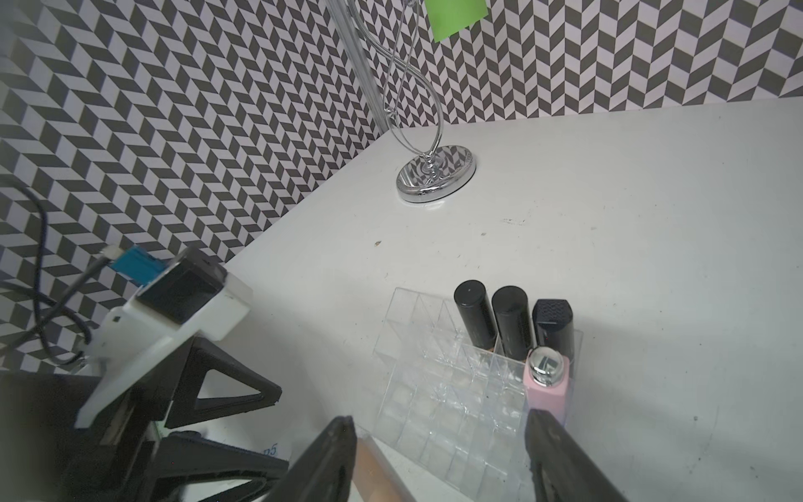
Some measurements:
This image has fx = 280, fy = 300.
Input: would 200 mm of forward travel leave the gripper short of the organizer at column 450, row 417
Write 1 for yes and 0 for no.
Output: 0
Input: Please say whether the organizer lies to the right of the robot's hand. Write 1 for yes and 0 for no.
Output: 1
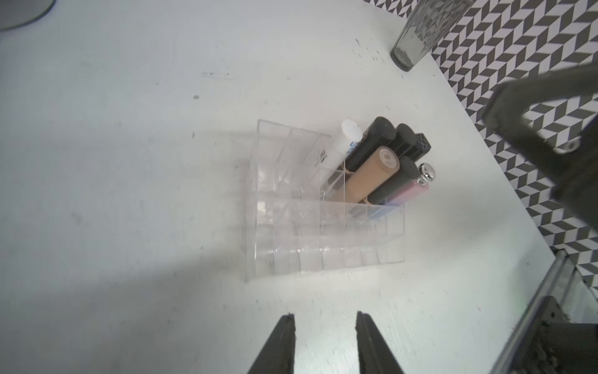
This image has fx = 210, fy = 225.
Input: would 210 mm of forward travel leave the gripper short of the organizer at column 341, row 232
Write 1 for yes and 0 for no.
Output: 0
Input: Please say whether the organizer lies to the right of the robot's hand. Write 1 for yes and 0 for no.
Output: 1
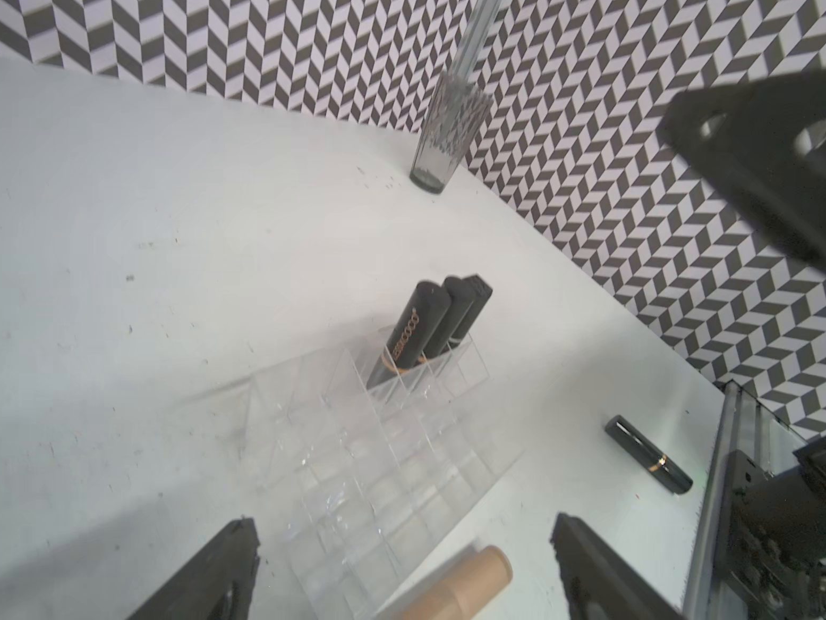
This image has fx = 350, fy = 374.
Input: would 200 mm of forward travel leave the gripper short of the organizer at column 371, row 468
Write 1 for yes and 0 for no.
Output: 0
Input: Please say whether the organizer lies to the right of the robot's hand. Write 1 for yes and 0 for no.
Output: 0
